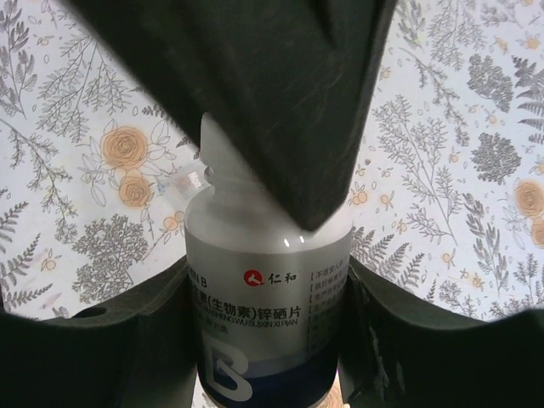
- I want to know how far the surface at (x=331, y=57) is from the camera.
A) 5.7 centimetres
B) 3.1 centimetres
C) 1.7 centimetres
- A)
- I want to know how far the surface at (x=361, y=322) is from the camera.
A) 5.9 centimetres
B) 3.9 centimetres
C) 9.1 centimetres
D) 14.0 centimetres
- C)
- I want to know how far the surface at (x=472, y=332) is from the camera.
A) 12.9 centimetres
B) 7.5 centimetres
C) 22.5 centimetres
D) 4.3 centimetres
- D)
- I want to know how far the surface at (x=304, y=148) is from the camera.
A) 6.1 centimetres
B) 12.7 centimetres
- A)
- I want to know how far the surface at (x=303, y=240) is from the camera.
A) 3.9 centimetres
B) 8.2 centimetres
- B)
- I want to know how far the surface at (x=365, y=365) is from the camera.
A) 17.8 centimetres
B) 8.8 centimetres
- B)
